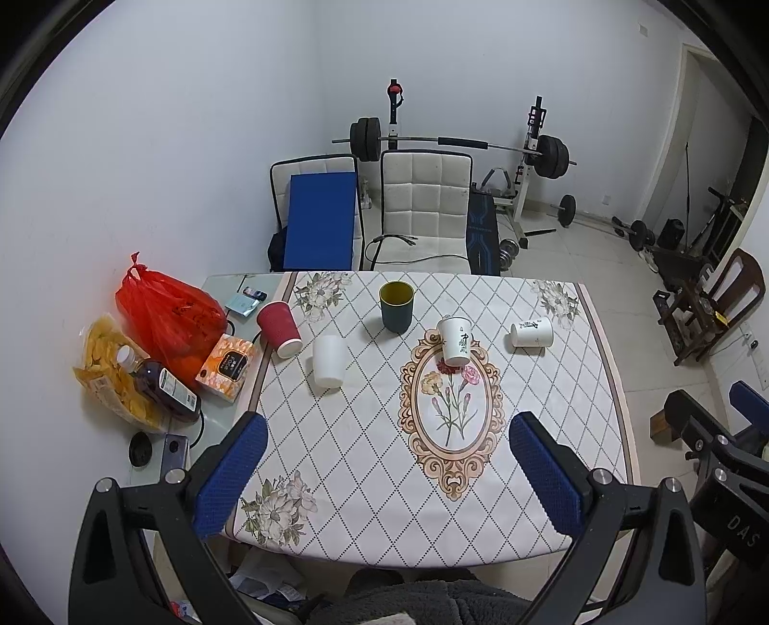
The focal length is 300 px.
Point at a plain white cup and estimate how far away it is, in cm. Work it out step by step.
Pixel: (328, 361)
Edges: (328, 390), (331, 335)
Apparent size = √((331 − 328)² + (390 − 335)²) = 55 px
Real size ≈ 11.0 cm
Depth = focal length × real size / apparent size = 300 × 11.0 / 55 = 60.0 cm
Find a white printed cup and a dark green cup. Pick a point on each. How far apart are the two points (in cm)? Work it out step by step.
White printed cup: at (455, 340), depth ≈ 57.9 cm
Dark green cup: at (397, 306), depth ≈ 58.4 cm
Gap across the image ≈ 13.5 cm
Depth gap = 58.4 − 57.9 = 0.5 cm
Distance = √(gap across the image² + depth gap²) = √(13.5² + 0.5²) = 13.5 cm
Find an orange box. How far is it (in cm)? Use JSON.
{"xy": [226, 361], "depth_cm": 57.1}
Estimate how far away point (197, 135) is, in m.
0.60
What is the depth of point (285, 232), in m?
1.26
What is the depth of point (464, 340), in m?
0.58
